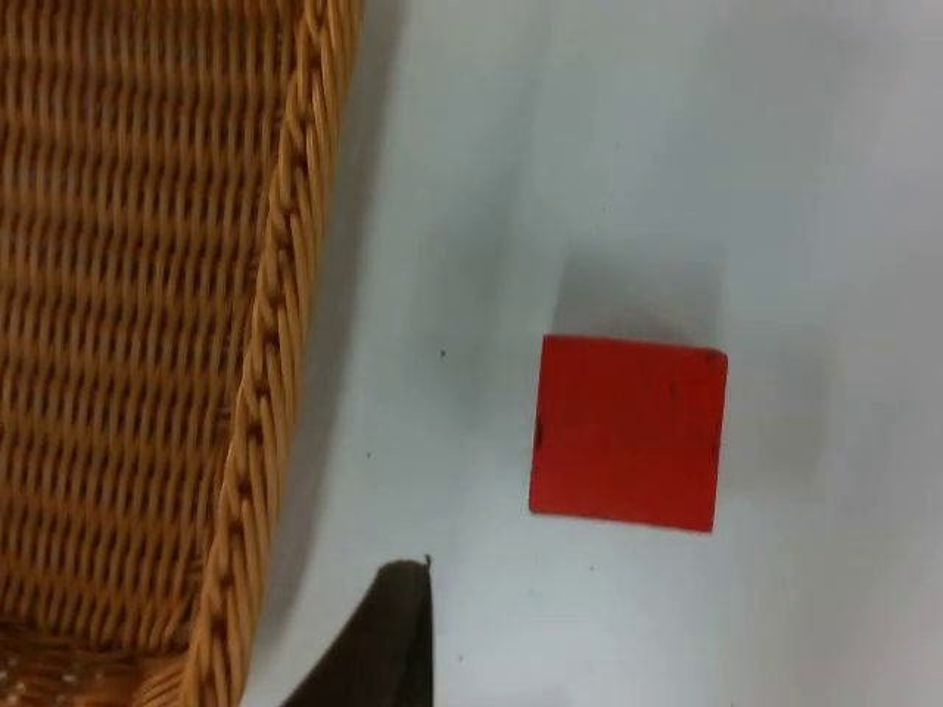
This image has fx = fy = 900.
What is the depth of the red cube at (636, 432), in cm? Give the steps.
True size ≈ 4.8 cm
Edge pixels: (537, 423), (720, 441)
Apparent size = √((720 − 537)² + (441 − 423)²) = 184 px
Distance = focal length × true size / apparent size = 900 × 4.8 / 184 = 23.5 cm
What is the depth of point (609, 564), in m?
0.289
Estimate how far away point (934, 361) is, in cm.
27.5
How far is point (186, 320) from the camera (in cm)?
29.3
